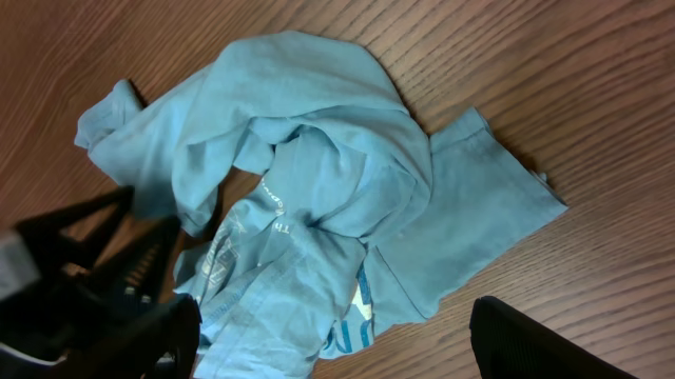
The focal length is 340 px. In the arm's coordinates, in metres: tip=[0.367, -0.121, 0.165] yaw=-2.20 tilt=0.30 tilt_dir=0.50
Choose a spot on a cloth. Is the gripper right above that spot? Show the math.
Cloth: pixel (383, 210)
Going straight down, the gripper lands at: (394, 177)
Offset right in the image ≈ -0.006 m
Offset up in the image ≈ -0.024 m
Image right, in the arm's axes = (cos(yaw), sin(yaw)) = (cos(-2.20), sin(-2.20)) = (-0.589, -0.808)
Image up, in the arm's axes = (-sin(yaw), cos(yaw)) = (0.808, -0.589)
Move = offset right × image right + offset up × image up = -0.006 × (-0.589, -0.808) + (-0.024) × (0.808, -0.589) = (-0.016, 0.019) m
Target = tip + move = (0.367, -0.121) + (-0.016, 0.019) = (0.351, -0.102) m
Distance to move = √((-0.016)² + 0.019²) = 0.025 m
Lined up (within 0.02 m)? 0.025 ≥ 0.02, so no
